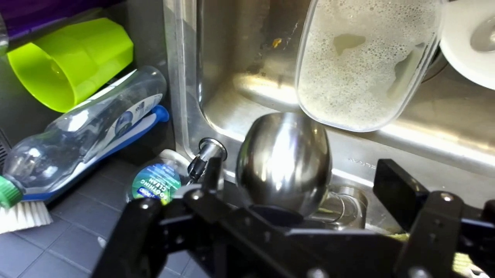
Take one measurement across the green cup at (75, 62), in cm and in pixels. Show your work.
True size ≈ 13.7 cm
Opposite edges: (25, 88), (128, 36)
Size in the image = √((128 - 25)² + (88 - 36)²) = 115 px
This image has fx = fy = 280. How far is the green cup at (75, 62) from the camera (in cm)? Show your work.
Distance from the camera = focal length × true size / size in the image = 280 × 13.7 / 115 = 33.4 cm
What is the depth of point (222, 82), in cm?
44.6
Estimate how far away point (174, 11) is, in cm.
32.5
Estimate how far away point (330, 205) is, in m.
0.358
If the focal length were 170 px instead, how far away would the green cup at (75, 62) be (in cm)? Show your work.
Distance from the camera = focal length × true size / size in the image = 170 × 13.7 / 115 = 20.3 cm
